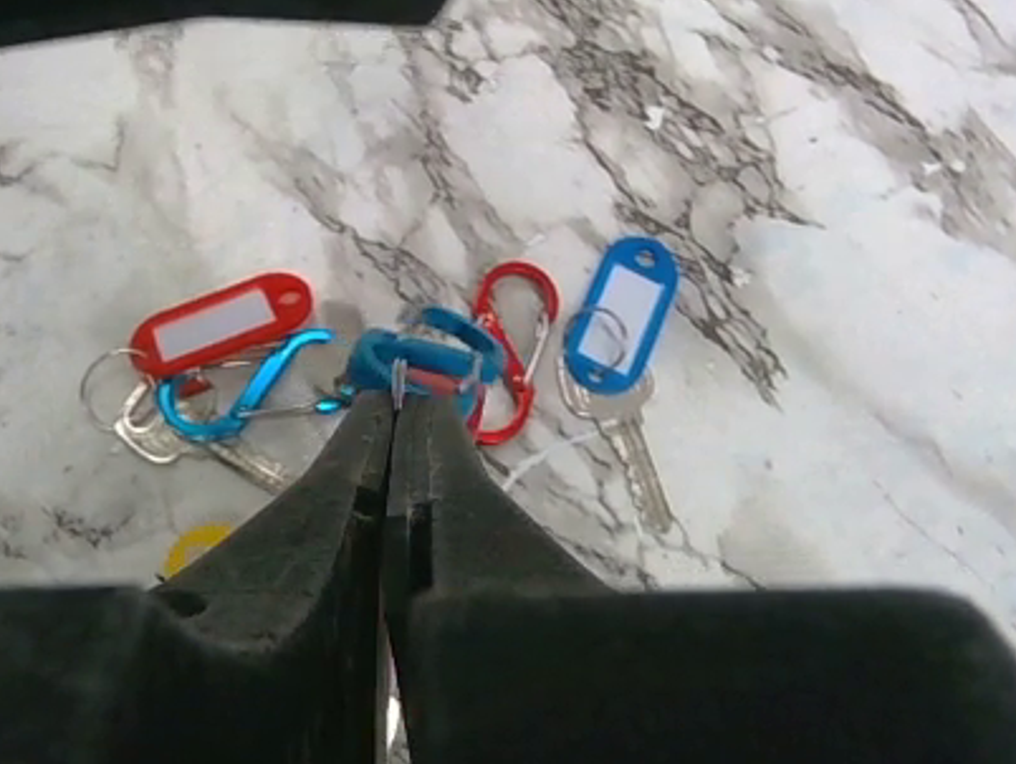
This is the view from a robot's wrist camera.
From the camera's view, relative to the red-tagged key at pixel <208, 327>, the red carabiner at pixel <519, 370> is on the right.
Since the red-tagged key at pixel <208, 327> won't move, the blue-tagged key at pixel <625, 309> must go to the left in the image to meet it.
For the blue carabiner at pixel <203, 433> versus the blue-tagged key at pixel <625, 309> in the camera frame, the vertical direction is down.
